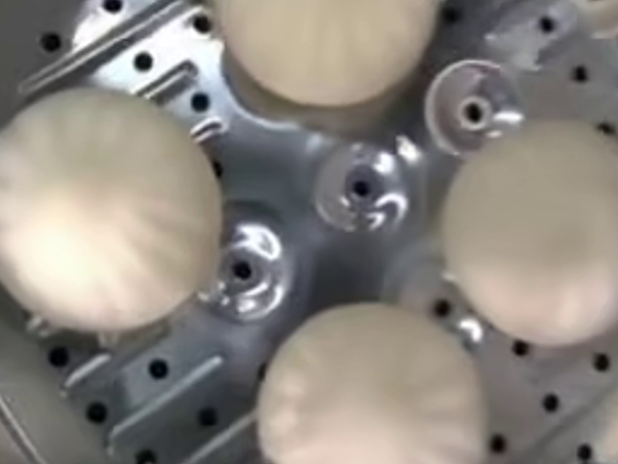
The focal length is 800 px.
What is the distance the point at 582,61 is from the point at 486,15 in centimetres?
3.9

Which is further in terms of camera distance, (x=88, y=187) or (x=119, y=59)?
(x=119, y=59)

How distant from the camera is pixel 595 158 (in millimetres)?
250

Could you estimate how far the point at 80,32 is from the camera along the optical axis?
29.1cm

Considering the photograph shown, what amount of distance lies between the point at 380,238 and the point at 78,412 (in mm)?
118

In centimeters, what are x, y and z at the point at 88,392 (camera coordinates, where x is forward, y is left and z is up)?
(27.3, 7.4, -5.4)

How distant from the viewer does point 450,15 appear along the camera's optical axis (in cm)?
29.2

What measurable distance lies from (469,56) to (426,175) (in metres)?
0.046

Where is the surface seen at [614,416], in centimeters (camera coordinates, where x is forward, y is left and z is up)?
(26.6, -10.8, -6.5)

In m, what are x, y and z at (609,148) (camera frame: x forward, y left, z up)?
(0.253, -0.098, 0.027)

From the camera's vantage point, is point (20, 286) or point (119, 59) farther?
point (119, 59)

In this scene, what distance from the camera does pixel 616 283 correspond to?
242 mm

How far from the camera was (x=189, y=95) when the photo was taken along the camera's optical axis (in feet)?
0.952

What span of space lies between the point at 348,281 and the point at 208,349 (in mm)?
54

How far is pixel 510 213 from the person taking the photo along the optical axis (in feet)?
0.821

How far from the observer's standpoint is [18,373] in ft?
0.878

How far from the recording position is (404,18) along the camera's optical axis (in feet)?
0.848

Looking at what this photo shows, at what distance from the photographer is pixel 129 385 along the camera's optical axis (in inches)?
10.78

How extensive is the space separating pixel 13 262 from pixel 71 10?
0.320 feet

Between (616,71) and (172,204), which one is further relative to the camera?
(616,71)

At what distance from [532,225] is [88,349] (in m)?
0.153
